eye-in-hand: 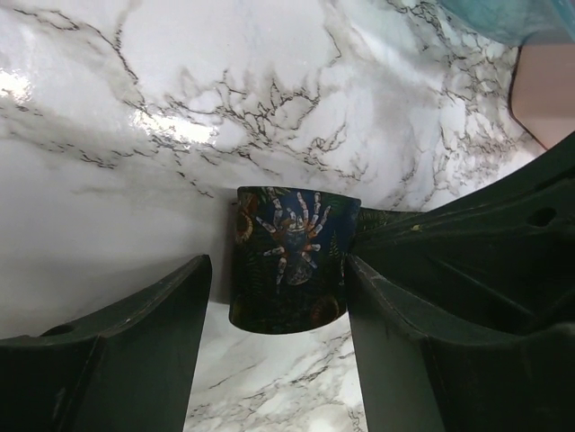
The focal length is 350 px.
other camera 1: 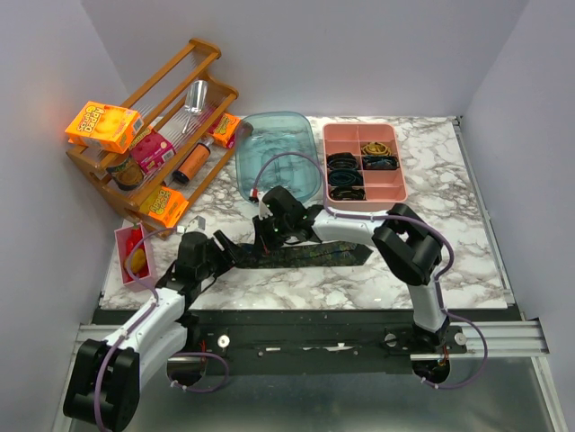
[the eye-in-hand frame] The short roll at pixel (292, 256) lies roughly 0.8 inches from the fingertips.
